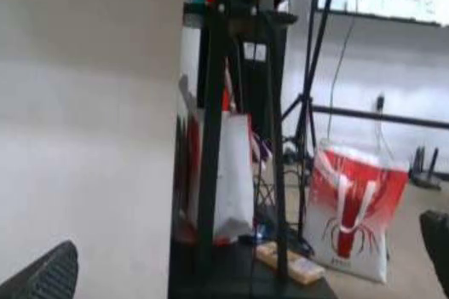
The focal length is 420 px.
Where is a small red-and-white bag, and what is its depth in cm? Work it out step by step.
Position in the image: (352, 220)
Edge pixels: (307, 201), (391, 220)
Apparent size = sqrt((391 - 307)^2 + (220 - 201)^2) = 86 px
Actual size: about 26.8 cm
Distance = focal length * actual size / apparent size = 420 * 26.8 / 86 = 130.9 cm
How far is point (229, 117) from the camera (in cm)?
108.4
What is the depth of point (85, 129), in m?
0.81
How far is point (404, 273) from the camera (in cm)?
147.2
